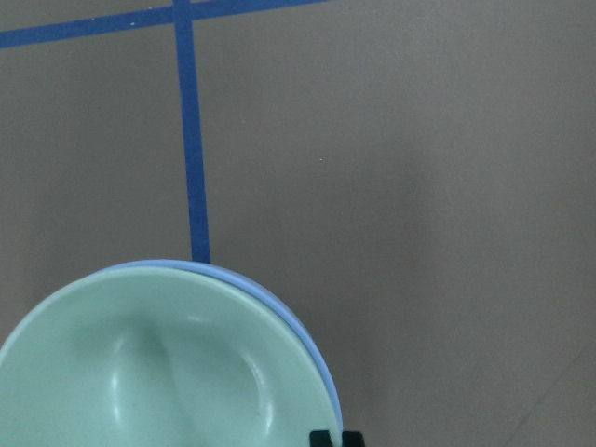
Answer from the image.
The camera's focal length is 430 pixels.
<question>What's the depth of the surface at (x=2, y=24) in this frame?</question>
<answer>24.4 centimetres</answer>
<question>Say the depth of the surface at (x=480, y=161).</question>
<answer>22.2 centimetres</answer>
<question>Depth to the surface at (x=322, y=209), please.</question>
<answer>22.6 centimetres</answer>
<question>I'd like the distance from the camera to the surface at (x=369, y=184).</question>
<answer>22.5 centimetres</answer>
